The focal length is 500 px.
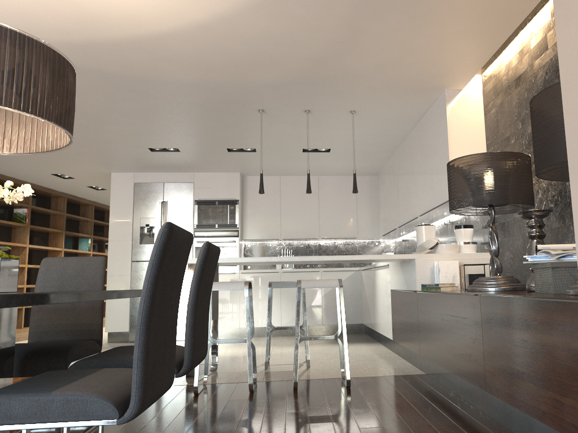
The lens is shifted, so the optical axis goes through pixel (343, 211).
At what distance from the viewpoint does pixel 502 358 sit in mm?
2522

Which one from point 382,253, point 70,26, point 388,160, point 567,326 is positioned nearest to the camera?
point 567,326

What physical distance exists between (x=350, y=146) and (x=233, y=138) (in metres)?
1.48

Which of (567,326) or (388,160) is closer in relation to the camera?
(567,326)

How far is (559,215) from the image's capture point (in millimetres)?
3288

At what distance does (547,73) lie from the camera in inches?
134

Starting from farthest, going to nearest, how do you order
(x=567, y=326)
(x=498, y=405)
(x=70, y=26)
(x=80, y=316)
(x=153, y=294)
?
(x=70, y=26)
(x=80, y=316)
(x=498, y=405)
(x=567, y=326)
(x=153, y=294)

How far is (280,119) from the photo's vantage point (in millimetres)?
5267

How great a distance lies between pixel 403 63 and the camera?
13.1ft

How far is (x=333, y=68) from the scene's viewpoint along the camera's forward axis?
404 cm

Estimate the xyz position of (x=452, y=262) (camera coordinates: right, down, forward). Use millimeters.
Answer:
(922, 430, 4187)

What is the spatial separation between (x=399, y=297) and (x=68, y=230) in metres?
7.37

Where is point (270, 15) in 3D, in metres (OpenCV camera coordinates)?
(-0.47, -1.27, 3.23)

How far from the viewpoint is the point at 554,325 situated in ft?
6.64

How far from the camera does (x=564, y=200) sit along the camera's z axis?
3.22 m

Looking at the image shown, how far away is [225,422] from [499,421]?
4.99 ft

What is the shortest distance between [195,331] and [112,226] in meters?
5.93

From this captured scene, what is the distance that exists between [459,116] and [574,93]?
317cm

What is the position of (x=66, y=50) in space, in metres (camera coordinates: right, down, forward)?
(-2.02, -1.18, 3.62)

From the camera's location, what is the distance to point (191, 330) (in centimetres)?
209

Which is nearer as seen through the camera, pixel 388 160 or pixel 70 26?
pixel 70 26

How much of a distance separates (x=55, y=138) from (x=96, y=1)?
1310mm

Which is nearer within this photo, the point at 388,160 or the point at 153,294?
the point at 153,294
